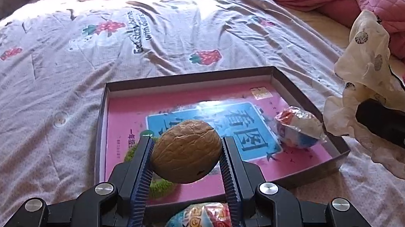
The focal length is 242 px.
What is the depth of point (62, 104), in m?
0.355
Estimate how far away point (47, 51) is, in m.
0.503
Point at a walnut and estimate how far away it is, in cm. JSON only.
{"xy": [186, 150], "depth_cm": 10.0}
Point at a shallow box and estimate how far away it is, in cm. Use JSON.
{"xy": [294, 97], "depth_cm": 37.2}
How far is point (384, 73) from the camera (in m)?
0.096
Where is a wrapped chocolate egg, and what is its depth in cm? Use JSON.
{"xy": [301, 127], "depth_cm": 26.6}
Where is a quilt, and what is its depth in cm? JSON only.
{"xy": [36, 87], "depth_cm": 39.1}
